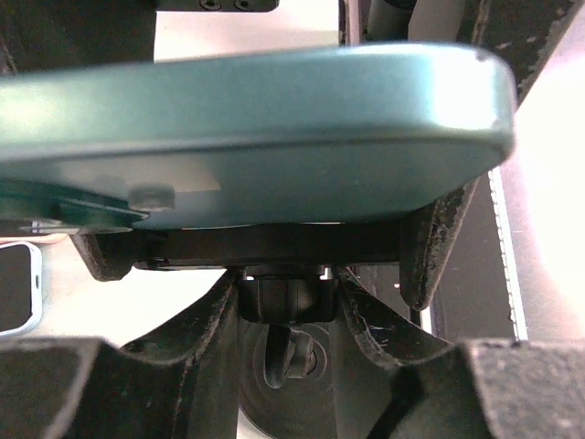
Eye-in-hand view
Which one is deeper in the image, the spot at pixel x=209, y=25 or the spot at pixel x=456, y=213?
The spot at pixel x=209, y=25

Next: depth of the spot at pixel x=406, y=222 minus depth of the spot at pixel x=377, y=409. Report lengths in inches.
1.6 in

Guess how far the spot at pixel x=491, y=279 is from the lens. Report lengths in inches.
12.3 in

